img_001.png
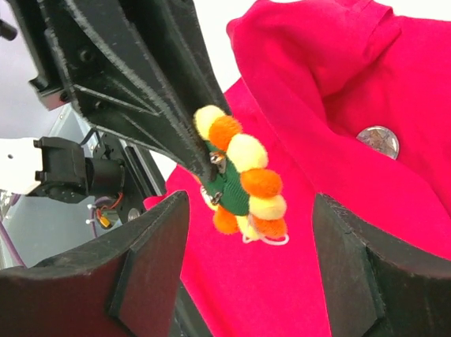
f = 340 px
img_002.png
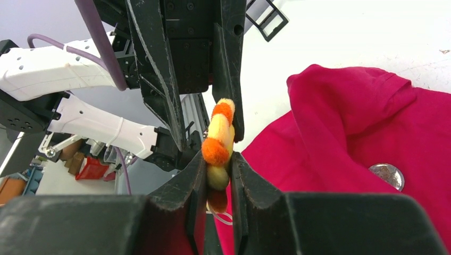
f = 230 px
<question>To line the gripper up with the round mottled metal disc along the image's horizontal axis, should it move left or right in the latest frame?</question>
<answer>Right.</answer>
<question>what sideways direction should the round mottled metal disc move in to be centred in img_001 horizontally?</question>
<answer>Left.</answer>
